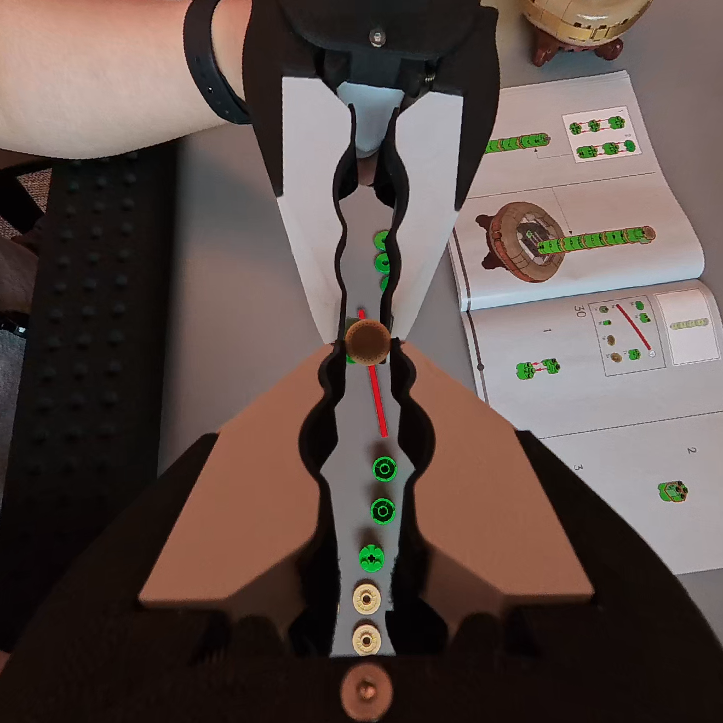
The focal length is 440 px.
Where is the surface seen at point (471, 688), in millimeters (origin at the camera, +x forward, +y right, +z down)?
(48, 13, 38)

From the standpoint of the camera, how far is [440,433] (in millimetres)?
94

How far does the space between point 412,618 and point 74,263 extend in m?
0.34

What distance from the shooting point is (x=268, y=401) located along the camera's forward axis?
0.11 meters

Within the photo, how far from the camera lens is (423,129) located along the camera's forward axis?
166 mm

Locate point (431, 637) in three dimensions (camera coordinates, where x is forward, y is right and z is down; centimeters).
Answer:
(26.2, 4.4, 17.1)

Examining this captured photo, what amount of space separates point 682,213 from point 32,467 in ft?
1.60

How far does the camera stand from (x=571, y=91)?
1.239ft

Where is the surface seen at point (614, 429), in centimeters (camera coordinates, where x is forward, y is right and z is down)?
(29.3, 17.2, 4.7)

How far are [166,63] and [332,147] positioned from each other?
18.6 centimetres

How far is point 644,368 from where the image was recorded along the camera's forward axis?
0.30 m

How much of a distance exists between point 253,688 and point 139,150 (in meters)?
0.40

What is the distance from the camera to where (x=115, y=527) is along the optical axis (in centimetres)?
7.5

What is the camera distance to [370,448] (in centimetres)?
30.0

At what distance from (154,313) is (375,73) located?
0.745 feet

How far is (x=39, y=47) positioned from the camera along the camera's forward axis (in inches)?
11.56

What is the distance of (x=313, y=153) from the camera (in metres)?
0.16
